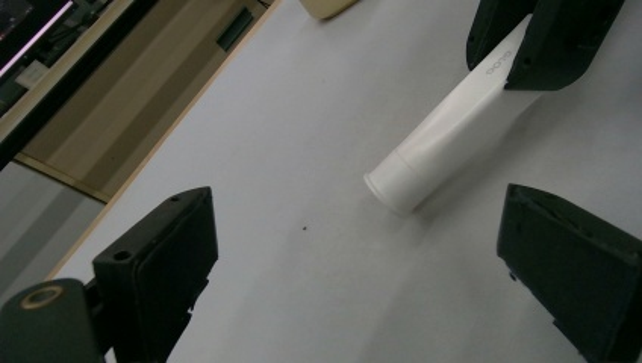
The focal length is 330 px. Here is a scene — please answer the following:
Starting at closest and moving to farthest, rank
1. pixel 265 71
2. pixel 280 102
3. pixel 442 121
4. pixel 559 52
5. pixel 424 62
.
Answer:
1. pixel 559 52
2. pixel 442 121
3. pixel 424 62
4. pixel 280 102
5. pixel 265 71

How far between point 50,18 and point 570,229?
1865 mm

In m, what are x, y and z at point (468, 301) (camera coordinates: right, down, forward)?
(0.056, 0.045, 0.124)

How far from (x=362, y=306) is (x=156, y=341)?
0.099 m

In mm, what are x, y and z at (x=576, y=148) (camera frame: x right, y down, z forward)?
(102, -13, 131)

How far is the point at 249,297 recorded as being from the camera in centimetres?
19.0

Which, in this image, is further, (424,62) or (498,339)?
(424,62)

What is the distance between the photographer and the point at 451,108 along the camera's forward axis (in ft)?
0.419

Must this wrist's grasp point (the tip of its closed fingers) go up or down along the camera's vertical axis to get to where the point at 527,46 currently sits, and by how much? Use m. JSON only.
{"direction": "up", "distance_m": 0.052}

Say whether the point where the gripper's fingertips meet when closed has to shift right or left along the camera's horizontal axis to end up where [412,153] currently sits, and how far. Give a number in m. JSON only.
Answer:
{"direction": "right", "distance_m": 0.027}

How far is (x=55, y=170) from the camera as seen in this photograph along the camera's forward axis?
119.4 cm

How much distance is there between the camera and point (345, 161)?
205mm

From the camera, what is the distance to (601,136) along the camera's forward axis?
0.127 meters

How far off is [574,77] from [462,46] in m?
0.100

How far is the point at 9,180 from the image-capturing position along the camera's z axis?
109.6 cm

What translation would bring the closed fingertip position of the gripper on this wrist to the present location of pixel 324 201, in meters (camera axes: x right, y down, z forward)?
(-0.008, 0.005, 0.083)

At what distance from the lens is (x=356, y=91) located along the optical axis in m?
0.238

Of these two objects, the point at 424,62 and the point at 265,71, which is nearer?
the point at 424,62

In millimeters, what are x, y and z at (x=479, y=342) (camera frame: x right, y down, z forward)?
(56, 57, 115)

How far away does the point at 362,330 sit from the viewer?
14.1cm

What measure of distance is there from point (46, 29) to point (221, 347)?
5.725ft

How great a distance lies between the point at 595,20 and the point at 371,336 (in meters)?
0.136

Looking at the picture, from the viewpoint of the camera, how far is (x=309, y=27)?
35.0 cm

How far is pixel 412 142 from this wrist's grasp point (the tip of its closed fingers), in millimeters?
42

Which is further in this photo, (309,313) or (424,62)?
(424,62)

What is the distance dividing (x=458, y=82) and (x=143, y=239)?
0.179 metres

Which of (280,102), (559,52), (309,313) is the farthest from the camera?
(280,102)
